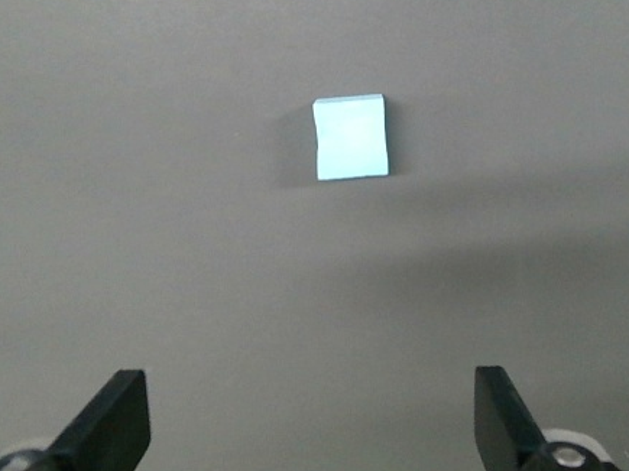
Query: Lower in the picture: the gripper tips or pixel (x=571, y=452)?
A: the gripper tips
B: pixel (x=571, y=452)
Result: B: pixel (x=571, y=452)
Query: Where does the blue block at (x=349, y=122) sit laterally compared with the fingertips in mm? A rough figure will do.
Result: right: 10 mm
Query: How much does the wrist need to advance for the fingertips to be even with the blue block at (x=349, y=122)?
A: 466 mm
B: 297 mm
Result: B: 297 mm
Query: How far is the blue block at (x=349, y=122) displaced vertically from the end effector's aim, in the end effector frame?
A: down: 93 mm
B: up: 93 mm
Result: B: up: 93 mm
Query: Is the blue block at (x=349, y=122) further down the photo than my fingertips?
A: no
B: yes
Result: A: no
